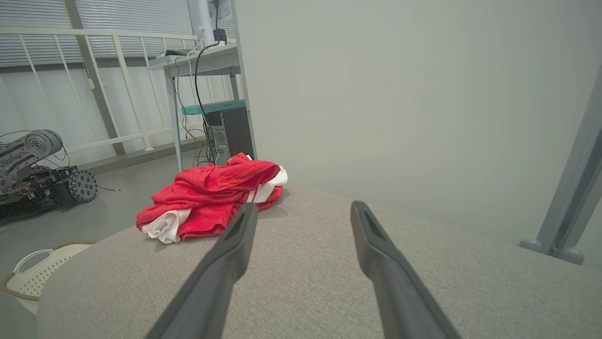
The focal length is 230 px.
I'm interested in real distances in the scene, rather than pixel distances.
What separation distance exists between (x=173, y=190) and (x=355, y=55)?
1.864 feet

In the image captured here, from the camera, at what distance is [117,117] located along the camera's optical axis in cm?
215.3

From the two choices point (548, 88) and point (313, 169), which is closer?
point (548, 88)

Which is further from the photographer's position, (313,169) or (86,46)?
(86,46)

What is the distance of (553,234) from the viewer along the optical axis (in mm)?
486

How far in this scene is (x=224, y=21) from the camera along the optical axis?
1.164 metres

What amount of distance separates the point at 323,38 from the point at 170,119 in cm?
238.3

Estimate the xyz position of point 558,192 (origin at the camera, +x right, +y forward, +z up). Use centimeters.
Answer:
(53.7, 45.6, -0.8)

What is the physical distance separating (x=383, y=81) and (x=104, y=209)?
1.699 m

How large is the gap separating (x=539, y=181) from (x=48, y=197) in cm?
223.2

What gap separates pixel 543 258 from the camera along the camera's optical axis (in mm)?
294

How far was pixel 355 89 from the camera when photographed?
65.9 cm

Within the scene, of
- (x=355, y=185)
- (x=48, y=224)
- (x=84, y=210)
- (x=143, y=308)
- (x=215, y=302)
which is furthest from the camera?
(x=84, y=210)

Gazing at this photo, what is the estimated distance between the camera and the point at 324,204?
0.469 metres

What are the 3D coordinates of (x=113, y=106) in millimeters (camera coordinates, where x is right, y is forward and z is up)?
(-1731, 2103, 762)

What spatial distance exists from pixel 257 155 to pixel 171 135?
79.18 inches

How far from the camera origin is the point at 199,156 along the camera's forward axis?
7.912ft

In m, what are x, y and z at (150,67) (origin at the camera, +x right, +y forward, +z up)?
(-0.959, 1.459, 0.774)

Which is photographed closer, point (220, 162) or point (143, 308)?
point (143, 308)

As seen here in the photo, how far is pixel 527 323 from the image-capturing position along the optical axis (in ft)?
0.664

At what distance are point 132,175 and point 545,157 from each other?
8.174 feet

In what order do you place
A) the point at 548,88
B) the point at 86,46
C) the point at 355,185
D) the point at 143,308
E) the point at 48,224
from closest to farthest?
the point at 143,308
the point at 548,88
the point at 355,185
the point at 48,224
the point at 86,46

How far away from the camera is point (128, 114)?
2219mm
